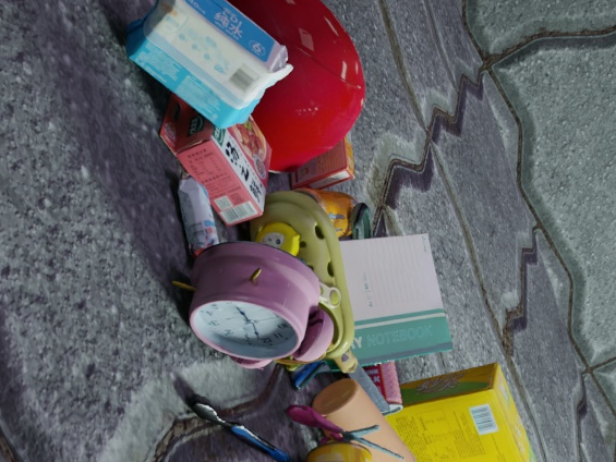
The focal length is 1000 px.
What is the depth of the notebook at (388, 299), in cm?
117.3
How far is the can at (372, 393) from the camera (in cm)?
119.5
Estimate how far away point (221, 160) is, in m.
0.983
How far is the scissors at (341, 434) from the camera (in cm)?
103.2
